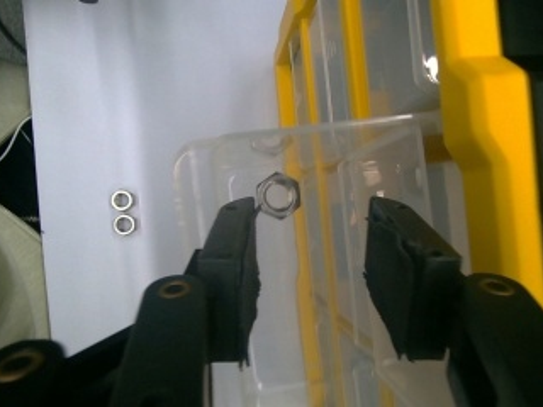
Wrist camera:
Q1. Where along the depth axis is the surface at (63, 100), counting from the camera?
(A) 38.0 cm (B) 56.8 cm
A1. (A) 38.0 cm

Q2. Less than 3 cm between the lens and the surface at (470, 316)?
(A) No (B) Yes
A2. (A) No

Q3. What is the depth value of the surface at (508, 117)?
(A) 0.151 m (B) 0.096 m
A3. (B) 0.096 m

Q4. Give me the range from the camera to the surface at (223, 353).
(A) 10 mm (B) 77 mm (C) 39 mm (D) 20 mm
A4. (B) 77 mm

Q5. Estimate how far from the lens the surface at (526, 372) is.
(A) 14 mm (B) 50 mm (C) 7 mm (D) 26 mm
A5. (B) 50 mm

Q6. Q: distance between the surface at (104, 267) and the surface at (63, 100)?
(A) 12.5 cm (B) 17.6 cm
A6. (B) 17.6 cm

